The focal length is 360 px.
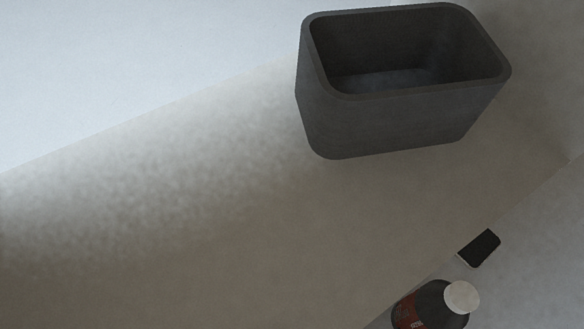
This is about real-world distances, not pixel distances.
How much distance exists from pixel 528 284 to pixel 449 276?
116mm

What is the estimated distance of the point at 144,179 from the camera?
25.5 centimetres

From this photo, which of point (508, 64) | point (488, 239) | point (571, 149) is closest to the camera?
point (508, 64)

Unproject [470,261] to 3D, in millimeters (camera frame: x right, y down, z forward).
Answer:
(261, 142, 521)

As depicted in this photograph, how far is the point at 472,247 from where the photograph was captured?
53.3 centimetres

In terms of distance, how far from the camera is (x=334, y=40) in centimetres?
28.2

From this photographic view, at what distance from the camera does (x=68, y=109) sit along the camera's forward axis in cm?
63.2

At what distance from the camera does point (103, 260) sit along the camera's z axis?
0.732 ft

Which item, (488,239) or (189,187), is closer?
(189,187)

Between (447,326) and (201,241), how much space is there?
0.29 meters

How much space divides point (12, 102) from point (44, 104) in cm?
5.7

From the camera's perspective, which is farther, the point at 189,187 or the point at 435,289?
the point at 435,289

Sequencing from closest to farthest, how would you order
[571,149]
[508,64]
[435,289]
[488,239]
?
[508,64] → [571,149] → [435,289] → [488,239]

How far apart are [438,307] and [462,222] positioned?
16.2 cm

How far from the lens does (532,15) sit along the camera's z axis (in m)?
0.26

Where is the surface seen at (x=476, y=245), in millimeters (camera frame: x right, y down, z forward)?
(277, 121, 535)

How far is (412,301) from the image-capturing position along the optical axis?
1.355 feet

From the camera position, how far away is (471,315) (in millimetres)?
489

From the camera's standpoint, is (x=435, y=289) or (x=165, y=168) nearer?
(x=165, y=168)

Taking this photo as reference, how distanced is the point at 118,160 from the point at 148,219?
0.06m

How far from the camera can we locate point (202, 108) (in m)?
0.29

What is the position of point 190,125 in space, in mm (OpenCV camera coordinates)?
(-81, -31, 283)

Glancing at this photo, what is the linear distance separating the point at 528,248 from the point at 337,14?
0.50 meters
